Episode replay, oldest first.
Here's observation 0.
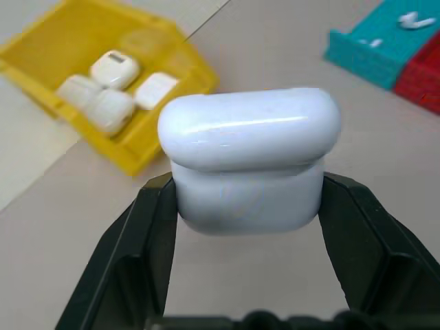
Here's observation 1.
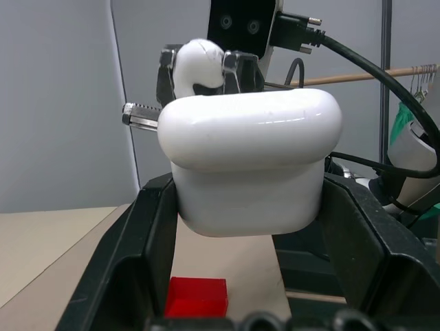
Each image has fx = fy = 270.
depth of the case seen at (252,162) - 0.073 m.
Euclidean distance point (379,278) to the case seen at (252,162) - 0.040 m.
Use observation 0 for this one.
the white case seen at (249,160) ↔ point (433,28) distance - 0.300 m.
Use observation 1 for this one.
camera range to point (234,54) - 0.143 m.
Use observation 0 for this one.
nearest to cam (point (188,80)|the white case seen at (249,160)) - The white case seen at (249,160).
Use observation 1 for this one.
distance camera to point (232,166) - 0.074 m.
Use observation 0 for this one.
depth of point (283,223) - 0.087 m.
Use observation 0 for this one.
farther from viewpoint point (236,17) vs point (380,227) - Point (236,17).
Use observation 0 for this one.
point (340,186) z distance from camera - 0.082 m.
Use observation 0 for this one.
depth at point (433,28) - 0.257 m.
